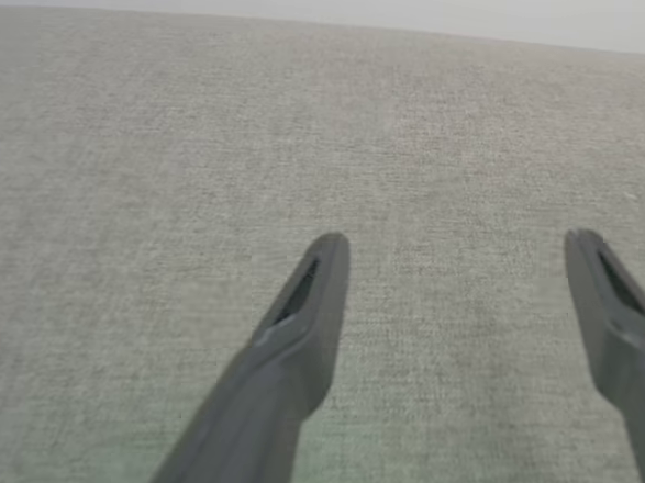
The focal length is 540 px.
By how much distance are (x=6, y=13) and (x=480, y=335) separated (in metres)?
0.328

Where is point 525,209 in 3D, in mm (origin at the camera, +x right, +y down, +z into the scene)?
(73, -11, 189)

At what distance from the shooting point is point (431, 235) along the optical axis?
183 millimetres

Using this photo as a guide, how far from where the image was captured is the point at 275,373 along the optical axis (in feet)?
0.261

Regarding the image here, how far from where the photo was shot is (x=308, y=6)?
449mm

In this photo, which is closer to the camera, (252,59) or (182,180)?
(182,180)

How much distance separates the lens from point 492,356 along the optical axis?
0.490ft

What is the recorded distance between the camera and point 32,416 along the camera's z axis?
155 mm

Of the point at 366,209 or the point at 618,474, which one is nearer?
the point at 618,474

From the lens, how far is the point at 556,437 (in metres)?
0.133

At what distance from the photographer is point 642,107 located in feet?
0.794

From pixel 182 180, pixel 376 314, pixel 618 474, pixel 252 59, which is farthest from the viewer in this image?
pixel 252 59

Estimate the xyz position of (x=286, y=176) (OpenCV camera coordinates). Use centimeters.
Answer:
(-1.3, -2.5, 21.0)

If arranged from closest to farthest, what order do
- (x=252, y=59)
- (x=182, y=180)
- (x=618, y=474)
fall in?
(x=618, y=474)
(x=182, y=180)
(x=252, y=59)

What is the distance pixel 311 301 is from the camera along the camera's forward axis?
0.296ft

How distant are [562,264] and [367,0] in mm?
346

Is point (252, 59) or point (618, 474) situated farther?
point (252, 59)

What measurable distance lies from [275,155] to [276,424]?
0.155 metres

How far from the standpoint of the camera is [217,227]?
194 mm

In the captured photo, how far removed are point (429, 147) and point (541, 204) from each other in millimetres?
54

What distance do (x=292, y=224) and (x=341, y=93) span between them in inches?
3.62

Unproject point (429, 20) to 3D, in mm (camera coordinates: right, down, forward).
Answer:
(88, -191, 446)
